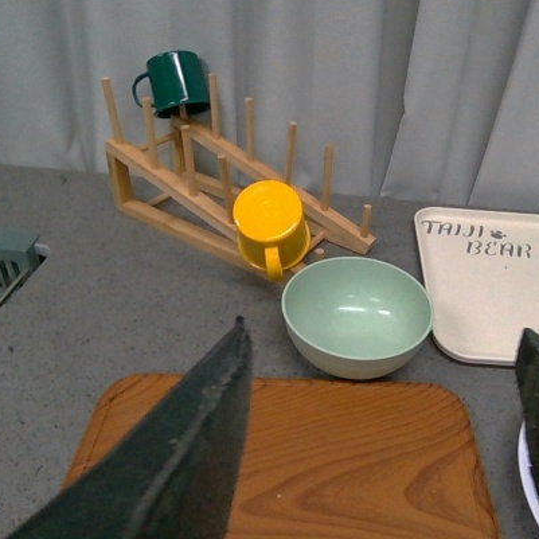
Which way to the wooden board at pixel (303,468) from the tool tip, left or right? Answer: Left
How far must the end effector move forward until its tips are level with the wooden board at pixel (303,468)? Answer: 0.180 meters
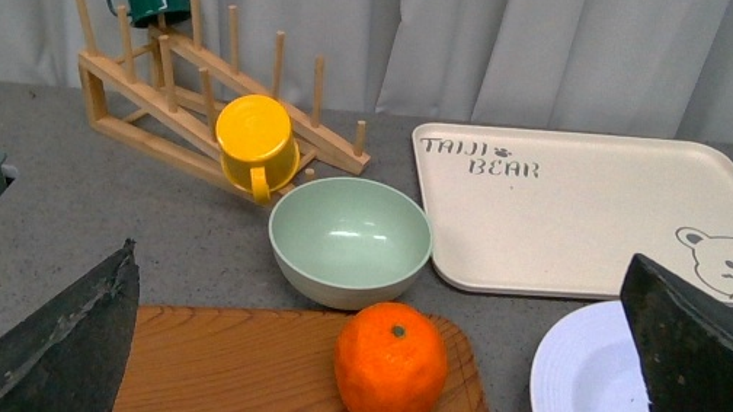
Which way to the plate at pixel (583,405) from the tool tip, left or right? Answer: Right
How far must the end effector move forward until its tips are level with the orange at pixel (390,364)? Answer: 0.165 meters
